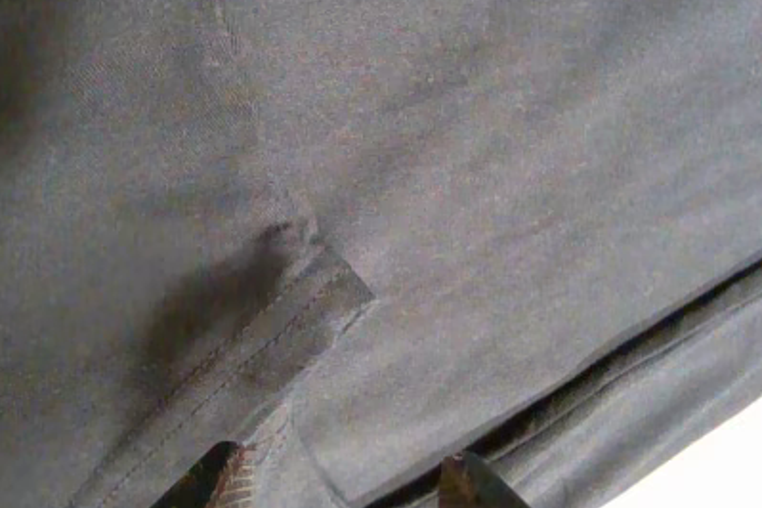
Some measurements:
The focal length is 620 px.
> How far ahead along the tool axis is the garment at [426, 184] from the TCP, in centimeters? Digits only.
8.8
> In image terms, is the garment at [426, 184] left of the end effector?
no
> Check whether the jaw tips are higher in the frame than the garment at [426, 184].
no
